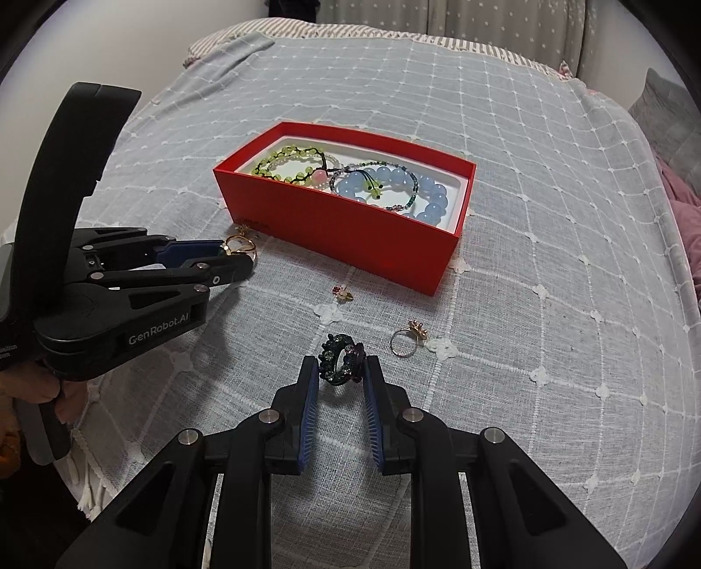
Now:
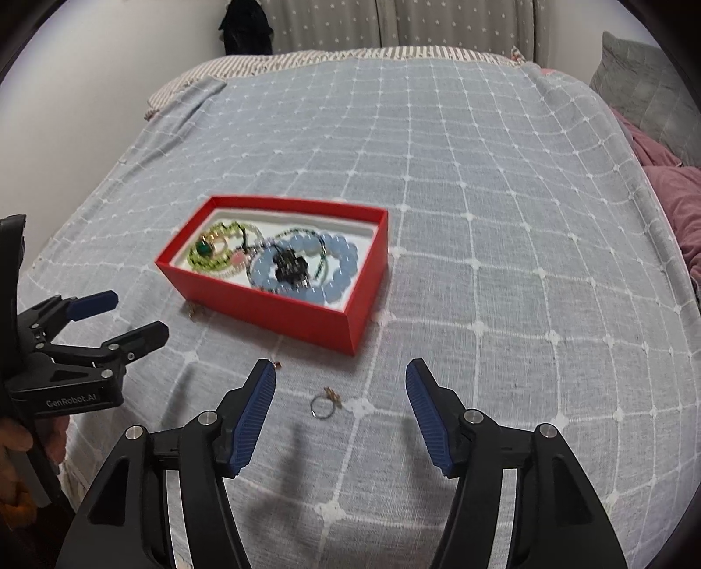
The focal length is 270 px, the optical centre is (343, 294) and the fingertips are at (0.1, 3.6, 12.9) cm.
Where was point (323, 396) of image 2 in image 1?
[404, 333]
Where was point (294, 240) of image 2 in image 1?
[381, 171]
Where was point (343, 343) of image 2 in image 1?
[431, 278]
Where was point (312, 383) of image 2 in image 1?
[390, 318]
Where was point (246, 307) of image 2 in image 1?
[322, 226]
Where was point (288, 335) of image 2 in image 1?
[360, 268]
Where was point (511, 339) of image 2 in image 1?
[566, 309]
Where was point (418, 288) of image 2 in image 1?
[488, 246]
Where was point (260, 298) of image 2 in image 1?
[351, 209]
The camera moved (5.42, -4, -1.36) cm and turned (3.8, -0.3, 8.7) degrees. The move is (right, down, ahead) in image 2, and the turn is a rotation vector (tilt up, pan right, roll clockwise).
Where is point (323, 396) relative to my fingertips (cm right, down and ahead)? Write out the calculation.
Match in image 1: (404, 333)
Lens distortion: small
Corrected for the turn = (404, 333) rotated by (-3.8, 0.3, -8.7) degrees = (413, 342)
Disparity in x = 413 - 323 = 90 px
Pixels from centre = 413 - 343 = 70 px
Depth = (focal length * move right - pixels from centre * move ahead) / disparity = (270 * 5.42 - 70 * (-1.36)) / 90 = (1463.4 - (-95.2)) / 90 = 1558.6 / 90 = 17.3 cm
Right of the camera ≈ -1.3 cm
Down from the camera ≈ 6.9 cm
Offset = (right, down, depth) - fingertips = (-1.3, 6.9, 17.3) - (0.1, 3.6, 12.9) = (-1.4, 3.3, 4.4) cm
Is that point where the fingertips would close? no
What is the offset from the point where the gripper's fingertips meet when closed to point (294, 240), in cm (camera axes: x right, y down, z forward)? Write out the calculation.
Match in image 1: (381, 171)
Lens distortion: small
Corrected for the turn = (381, 171) rotated by (-3.8, 0.3, -8.7) degrees = (364, 188)
Disparity in x = 364 - 294 = 70 px
Pixels from centre = 364 - 343 = 21 px
Depth = (focal length * move right - pixels from centre * move ahead) / disparity = (270 * 5.42 - 21 * (-1.36)) / 70 = (1463.4 - (-28.56)) / 70 = 1491.96 / 70 = 21.3 cm
Right of the camera = (x - centre x) * depth / focal length = (294 - 343) * 21.3 / 270 = -3.9 cm
Down from the camera = (y - centre y) * depth / focal length = (240 - 294) * 21.3 / 270 = -4.3 cm
Offset = (right, down, depth) - fingertips = (-3.9, -4.3, 21.3) - (0.1, 3.6, 12.9) = (-4.0, -7.9, 8.4) cm
Is that point where the fingertips would close? no
